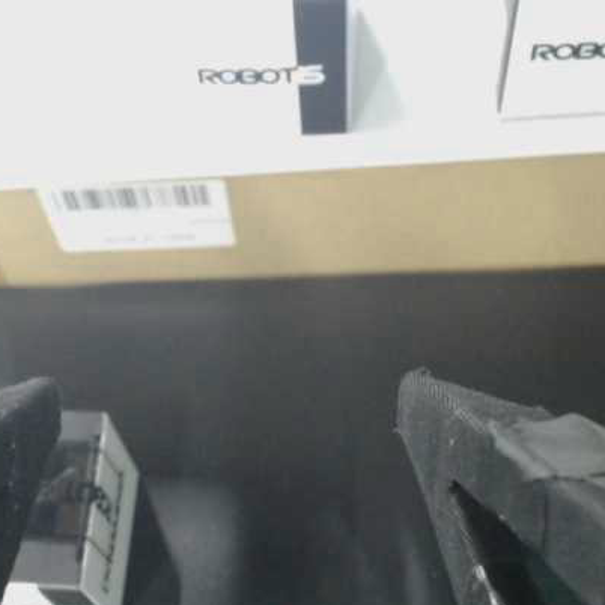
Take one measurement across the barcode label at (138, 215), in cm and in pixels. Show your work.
Real size ≈ 6.8 cm
Endpoints: (48, 219), (228, 212)
Size in pixels = √((228 − 48)² + (219 − 212)²) = 180 px
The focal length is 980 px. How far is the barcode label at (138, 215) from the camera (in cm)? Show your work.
Distance from the camera = focal length × real size / size in pixels = 980 × 6.8 / 180 = 37.0 cm
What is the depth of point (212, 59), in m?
0.269
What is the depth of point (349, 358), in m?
0.377
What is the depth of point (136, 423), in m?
0.373
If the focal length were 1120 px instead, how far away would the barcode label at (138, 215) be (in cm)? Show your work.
Distance from the camera = focal length × real size / size in pixels = 1120 × 6.8 / 180 = 42.3 cm
